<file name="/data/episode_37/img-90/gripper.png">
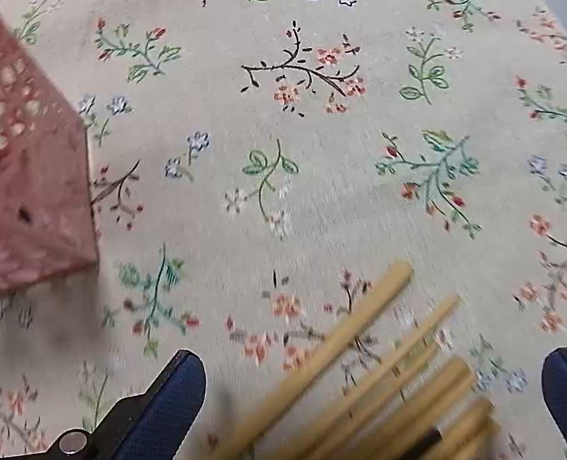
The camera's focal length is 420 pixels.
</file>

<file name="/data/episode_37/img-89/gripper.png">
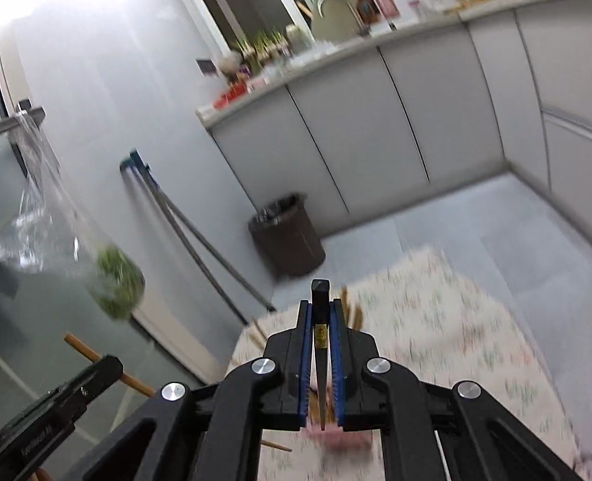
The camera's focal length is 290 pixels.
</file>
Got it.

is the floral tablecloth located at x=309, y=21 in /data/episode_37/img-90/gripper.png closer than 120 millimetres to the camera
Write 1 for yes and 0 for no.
0

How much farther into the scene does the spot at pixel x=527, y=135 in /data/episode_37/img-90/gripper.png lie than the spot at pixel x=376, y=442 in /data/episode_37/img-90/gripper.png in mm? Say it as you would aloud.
Twenty-eight millimetres

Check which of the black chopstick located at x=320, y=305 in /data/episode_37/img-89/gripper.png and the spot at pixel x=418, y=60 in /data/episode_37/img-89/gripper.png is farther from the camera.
The spot at pixel x=418, y=60 in /data/episode_37/img-89/gripper.png

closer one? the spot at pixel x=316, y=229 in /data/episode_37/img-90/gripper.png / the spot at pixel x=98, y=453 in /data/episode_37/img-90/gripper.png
The spot at pixel x=98, y=453 in /data/episode_37/img-90/gripper.png

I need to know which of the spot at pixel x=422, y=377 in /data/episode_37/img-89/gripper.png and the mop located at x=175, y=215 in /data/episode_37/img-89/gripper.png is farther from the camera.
The mop located at x=175, y=215 in /data/episode_37/img-89/gripper.png

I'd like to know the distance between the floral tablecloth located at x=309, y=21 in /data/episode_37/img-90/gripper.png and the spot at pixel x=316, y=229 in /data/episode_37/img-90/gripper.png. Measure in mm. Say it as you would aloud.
One hundred four millimetres

